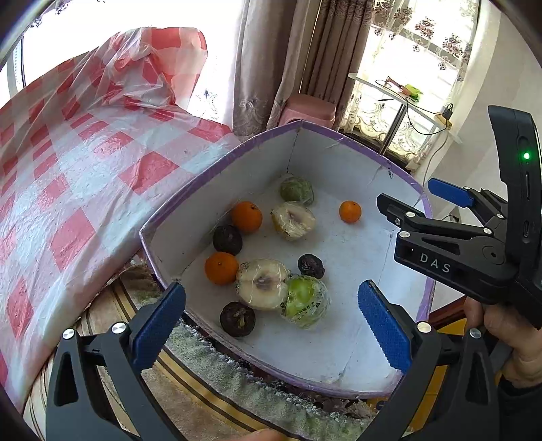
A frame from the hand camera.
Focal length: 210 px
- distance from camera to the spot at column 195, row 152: 22 centimetres
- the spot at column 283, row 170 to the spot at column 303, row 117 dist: 78 centimetres
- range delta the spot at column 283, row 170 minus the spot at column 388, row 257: 7 centimetres
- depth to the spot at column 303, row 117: 98 centimetres
